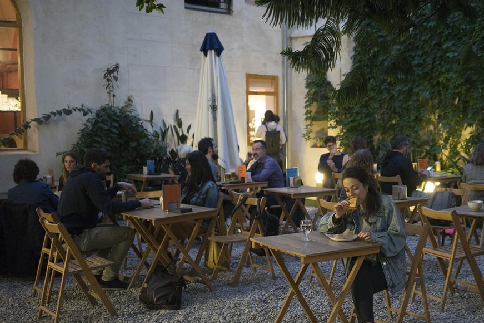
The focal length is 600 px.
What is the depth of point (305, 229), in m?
3.912
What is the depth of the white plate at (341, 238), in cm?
385.1
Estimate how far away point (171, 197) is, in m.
5.477
